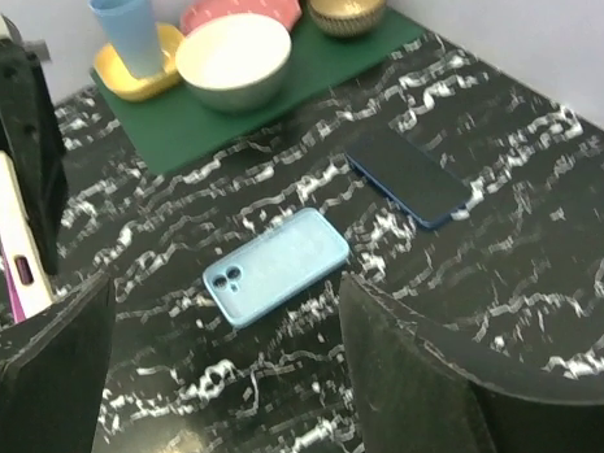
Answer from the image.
The phone case near 295,255 lies to the gripper's right.
From where the picture was taken, the phone case near 295,255 is about 556 millimetres away.
